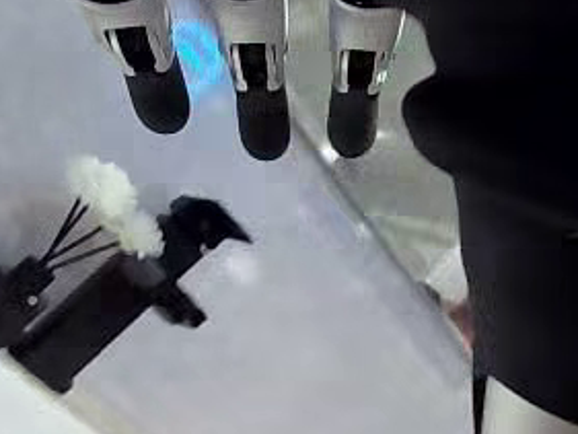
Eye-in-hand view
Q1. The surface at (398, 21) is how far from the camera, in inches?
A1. 5.6 inches.

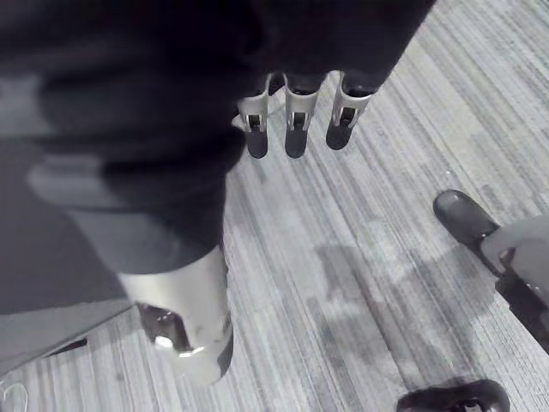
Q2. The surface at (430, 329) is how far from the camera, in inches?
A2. 20.8 inches.

